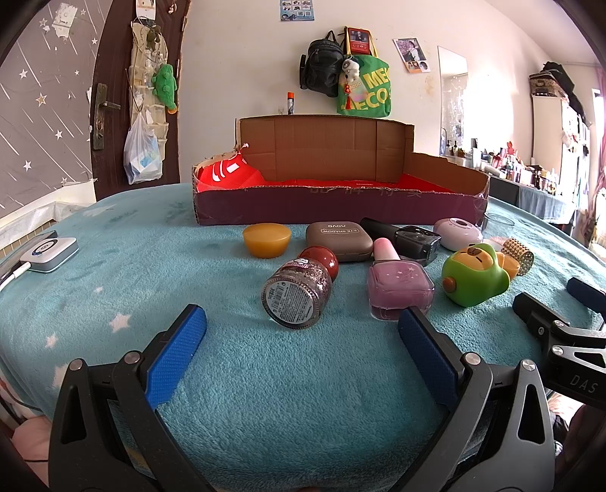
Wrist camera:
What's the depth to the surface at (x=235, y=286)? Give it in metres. About 0.139 metres.
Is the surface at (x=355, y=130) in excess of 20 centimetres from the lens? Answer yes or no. Yes.
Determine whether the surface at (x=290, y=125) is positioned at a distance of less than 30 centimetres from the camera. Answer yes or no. No.
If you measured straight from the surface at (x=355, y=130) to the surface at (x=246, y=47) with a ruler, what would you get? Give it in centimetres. About 119.8 centimetres.
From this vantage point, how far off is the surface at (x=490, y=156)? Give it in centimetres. About 123.0 centimetres.
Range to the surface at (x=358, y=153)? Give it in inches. About 17.8 inches.
